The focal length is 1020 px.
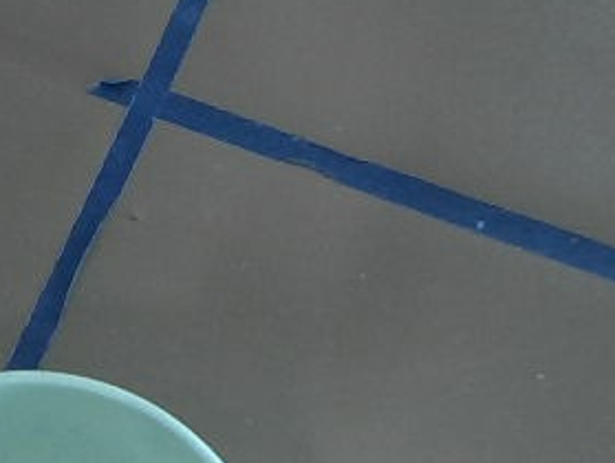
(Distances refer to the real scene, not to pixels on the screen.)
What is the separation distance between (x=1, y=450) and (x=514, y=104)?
0.585 ft

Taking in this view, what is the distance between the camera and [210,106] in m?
0.321

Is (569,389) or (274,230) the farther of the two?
(274,230)

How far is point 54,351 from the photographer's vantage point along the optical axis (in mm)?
309

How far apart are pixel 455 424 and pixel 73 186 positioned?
13.8 cm

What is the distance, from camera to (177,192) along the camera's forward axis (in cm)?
31.6

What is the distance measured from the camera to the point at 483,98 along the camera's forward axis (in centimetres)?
31.1

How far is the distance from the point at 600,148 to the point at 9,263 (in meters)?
0.184

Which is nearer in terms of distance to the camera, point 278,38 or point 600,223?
point 600,223

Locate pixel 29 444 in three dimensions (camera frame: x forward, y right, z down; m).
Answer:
(0.278, -0.075, 0.057)

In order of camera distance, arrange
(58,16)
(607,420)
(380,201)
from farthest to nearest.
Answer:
(58,16)
(380,201)
(607,420)

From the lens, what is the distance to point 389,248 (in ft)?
0.997

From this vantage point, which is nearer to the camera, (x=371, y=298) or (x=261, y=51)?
(x=371, y=298)

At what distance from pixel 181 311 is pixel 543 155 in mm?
118

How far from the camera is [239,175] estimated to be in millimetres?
315

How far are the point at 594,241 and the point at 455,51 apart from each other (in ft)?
0.238

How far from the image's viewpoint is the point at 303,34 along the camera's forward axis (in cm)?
32.3

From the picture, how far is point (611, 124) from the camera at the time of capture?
0.998 feet

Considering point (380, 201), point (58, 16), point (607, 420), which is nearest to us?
point (607, 420)

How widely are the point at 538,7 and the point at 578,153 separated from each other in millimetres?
49

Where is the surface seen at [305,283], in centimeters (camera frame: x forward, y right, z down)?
(30.4, -0.1, 1.5)

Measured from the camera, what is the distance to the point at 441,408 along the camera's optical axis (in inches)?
11.47

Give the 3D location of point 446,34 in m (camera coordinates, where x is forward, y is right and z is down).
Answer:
(0.317, 0.043, -0.062)
